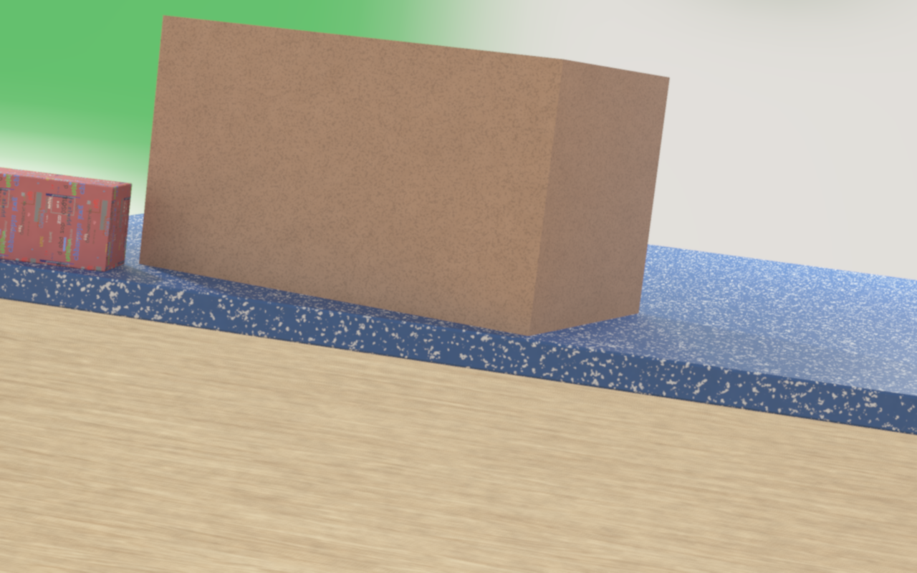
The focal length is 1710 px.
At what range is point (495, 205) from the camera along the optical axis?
53.66 inches

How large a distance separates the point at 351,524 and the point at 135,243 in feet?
7.179

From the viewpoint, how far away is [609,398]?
5778mm

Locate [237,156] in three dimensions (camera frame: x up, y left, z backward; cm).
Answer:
(11.2, 19.0, -146.5)

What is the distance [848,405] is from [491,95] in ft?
1.209

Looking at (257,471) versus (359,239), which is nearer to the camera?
(359,239)

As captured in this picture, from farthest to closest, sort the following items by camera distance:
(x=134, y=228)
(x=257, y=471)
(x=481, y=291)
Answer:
(x=257, y=471)
(x=134, y=228)
(x=481, y=291)

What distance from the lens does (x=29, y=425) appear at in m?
4.360

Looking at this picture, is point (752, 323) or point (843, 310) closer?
point (752, 323)

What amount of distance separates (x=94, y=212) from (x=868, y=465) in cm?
408.3

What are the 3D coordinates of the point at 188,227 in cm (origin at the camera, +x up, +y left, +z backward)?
(5.2, 23.6, -149.1)

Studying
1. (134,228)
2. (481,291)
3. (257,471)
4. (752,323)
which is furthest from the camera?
(257,471)

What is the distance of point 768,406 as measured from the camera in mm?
1307

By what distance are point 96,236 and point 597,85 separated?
1.434 feet

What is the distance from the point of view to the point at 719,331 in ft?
5.004

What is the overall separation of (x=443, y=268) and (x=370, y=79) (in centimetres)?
16.8

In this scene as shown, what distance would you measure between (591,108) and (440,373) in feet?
14.764

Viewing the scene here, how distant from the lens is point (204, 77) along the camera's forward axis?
1.475 metres

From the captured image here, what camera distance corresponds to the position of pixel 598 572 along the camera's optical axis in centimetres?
363.4

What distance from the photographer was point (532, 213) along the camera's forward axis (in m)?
1.349

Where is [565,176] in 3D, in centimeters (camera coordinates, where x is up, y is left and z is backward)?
(8.9, -8.6, -137.4)

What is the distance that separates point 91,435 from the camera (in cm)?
434.0

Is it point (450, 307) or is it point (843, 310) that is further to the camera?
point (843, 310)
